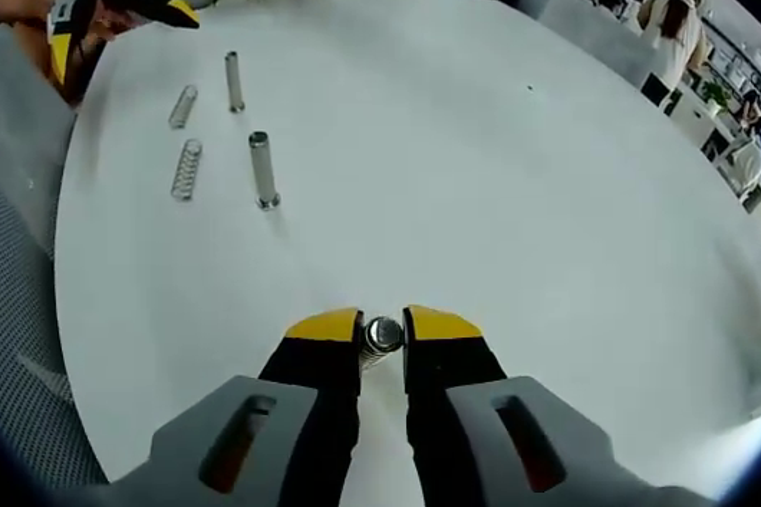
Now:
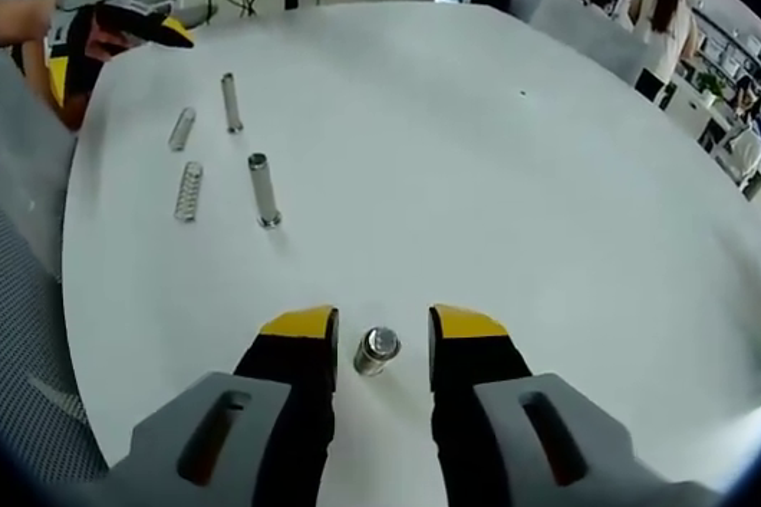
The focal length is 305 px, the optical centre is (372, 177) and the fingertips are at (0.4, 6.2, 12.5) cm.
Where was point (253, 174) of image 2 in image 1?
[253, 153]
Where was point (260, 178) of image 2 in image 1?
[260, 157]
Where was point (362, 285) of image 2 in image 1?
[361, 273]
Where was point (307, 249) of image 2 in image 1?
[306, 233]
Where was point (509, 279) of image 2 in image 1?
[506, 276]
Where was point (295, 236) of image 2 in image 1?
[293, 219]
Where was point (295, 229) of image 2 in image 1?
[293, 211]
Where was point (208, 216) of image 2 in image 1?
[206, 195]
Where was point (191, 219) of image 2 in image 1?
[188, 198]
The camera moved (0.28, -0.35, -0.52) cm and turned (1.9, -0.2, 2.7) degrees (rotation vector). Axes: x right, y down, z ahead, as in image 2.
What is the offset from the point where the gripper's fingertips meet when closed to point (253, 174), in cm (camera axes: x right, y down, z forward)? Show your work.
Match in image 1: (253, 153)
Lens distortion: small
Without the rotation = (253, 153) rotated by (-1.9, 0.2, -2.7) degrees = (254, 169)
Parallax in y = 169 − 174 = -5 px, too small to triangulate
Depth by eye ≈ 17.0 cm
Right of the camera ≈ -7.0 cm
Down from the camera ≈ -0.2 cm
Offset = (right, down, depth) − fingertips = (-7.0, -0.2, 17.0) − (0.4, 6.2, 12.5) = (-7.4, -6.4, 4.5) cm
Between the fingers? no
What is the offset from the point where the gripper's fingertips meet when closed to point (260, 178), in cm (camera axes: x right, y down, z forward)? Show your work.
Match in image 1: (260, 157)
Lens distortion: small
Without the rotation = (260, 157) rotated by (-1.9, 0.2, -2.7) degrees = (261, 172)
Parallax in y = 172 − 178 = -6 px, too small to triangulate
Depth by eye ≈ 17.1 cm
Right of the camera ≈ -6.6 cm
Down from the camera ≈ 0.1 cm
Offset = (right, down, depth) − fingertips = (-6.6, 0.1, 17.1) − (0.4, 6.2, 12.5) = (-7.0, -6.1, 4.6) cm
Between the fingers? no
